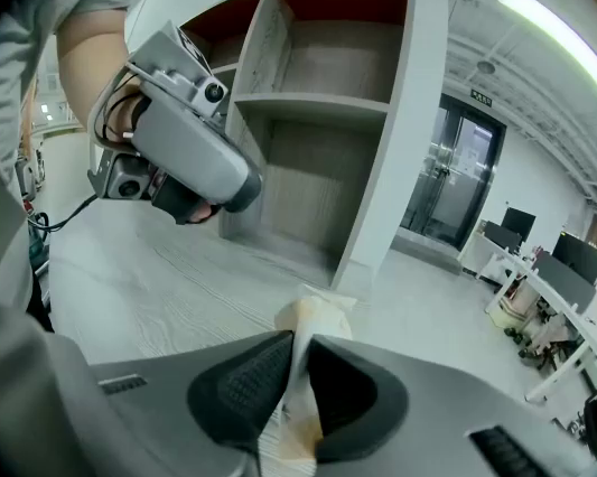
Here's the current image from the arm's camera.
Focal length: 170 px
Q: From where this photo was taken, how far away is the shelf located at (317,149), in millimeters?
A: 330 mm
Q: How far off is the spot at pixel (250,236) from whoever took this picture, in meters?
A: 0.374 m
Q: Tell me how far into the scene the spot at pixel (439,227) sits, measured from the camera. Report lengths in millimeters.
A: 2179 mm
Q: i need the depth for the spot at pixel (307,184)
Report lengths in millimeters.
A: 363 mm
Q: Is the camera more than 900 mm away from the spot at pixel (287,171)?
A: Nope
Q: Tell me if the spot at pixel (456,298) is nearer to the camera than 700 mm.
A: Nope
